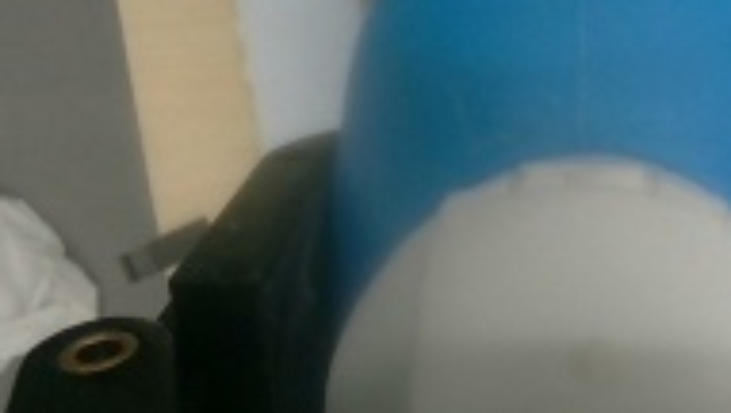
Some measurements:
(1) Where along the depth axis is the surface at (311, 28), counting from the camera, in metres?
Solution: 0.48 m
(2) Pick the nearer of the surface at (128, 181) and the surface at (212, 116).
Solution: the surface at (212, 116)
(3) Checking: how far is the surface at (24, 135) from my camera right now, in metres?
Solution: 1.35 m
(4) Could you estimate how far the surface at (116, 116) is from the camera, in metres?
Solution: 1.30 m
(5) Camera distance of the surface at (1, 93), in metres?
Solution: 1.35 m
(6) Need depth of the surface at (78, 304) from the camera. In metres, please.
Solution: 1.36 m
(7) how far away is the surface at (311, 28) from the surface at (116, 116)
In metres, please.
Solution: 0.88 m
